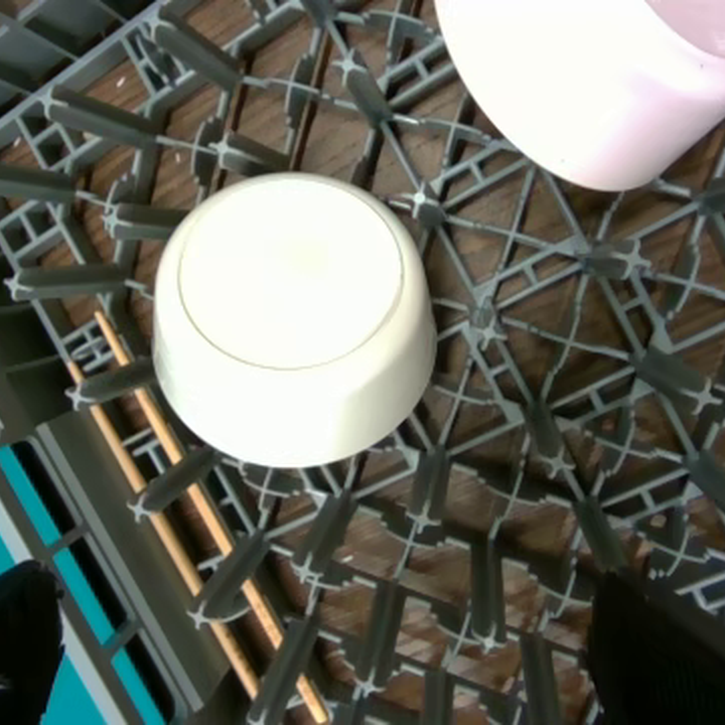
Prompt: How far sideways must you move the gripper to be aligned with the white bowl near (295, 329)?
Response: left by 10 mm

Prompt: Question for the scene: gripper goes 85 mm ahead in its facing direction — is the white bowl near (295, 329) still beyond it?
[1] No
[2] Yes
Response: [2] Yes

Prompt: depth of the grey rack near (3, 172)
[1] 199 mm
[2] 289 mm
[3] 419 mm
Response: [2] 289 mm

